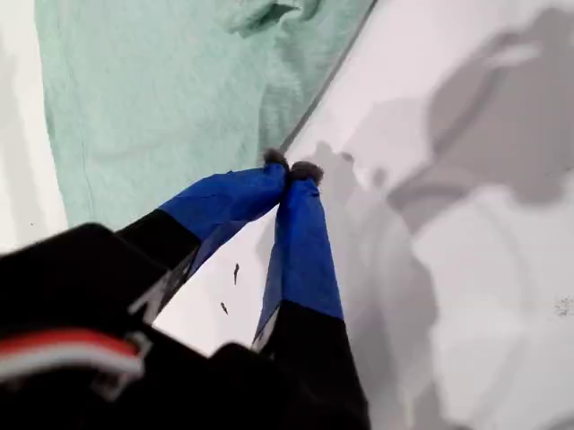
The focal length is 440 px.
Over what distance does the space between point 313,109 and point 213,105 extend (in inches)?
2.36

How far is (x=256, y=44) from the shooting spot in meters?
0.229

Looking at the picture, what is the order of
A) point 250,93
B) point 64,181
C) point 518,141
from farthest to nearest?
point 64,181
point 250,93
point 518,141

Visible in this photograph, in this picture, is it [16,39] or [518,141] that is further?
[16,39]

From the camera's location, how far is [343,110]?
0.212m

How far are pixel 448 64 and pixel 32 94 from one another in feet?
0.946

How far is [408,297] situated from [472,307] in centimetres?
2.6

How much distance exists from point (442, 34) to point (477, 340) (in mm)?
131

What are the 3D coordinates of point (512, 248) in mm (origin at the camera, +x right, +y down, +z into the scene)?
(93, 14, 180)

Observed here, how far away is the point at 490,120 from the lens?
18.2 centimetres

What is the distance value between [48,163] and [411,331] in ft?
0.887

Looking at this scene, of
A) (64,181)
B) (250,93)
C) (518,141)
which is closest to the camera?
(518,141)

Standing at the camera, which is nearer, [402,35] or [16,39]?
[402,35]

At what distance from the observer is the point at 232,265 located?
0.807 ft

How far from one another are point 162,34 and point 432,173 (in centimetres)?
17.4

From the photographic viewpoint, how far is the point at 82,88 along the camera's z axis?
11.60 inches

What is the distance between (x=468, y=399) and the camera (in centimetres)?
19.0

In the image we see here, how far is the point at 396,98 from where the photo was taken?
0.199 meters

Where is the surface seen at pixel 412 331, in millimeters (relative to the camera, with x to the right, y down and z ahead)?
(58, 53, 200)

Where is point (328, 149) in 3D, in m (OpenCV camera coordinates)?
(0.022, -0.032, 0.216)

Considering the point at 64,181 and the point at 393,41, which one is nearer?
the point at 393,41

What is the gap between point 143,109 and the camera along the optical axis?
26.9 centimetres

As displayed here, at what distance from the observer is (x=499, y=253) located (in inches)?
7.17
